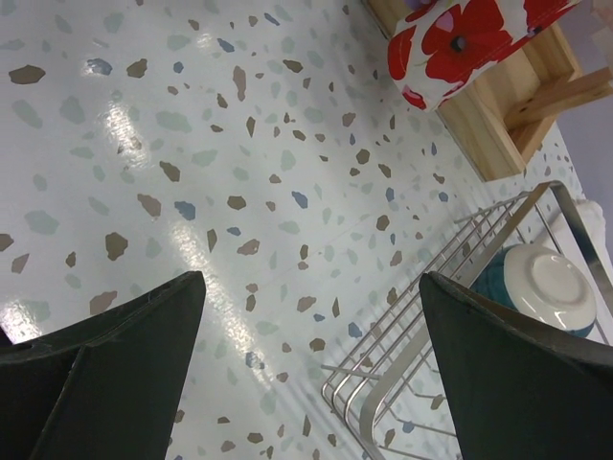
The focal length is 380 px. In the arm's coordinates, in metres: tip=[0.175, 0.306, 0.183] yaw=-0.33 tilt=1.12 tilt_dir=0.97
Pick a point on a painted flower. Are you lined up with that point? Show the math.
Painted flower: at (398, 50)
Going straight down, the gripper lands at: (208, 292)
Gap right in the picture ≈ 0.112 m
Gap up in the picture ≈ 0.184 m
Picture right, in the arm's axes = (cos(yaw), sin(yaw)) = (cos(-0.33), sin(-0.33)) = (0.946, -0.324)
Picture up, in the arm's axes = (-sin(yaw), cos(yaw)) = (0.324, 0.946)
Move = gap right · picture right + gap up · picture up = 0.112 · (0.946, -0.324) + 0.184 · (0.324, 0.946) = (0.166, 0.138) m
Goal = tip + move = (0.175, 0.306) + (0.166, 0.138) = (0.341, 0.444) m
Length of the move = √(0.166² + 0.138²) = 0.216 m
Lined up (within 0.02 m)? 0.216 ≥ 0.02, so no
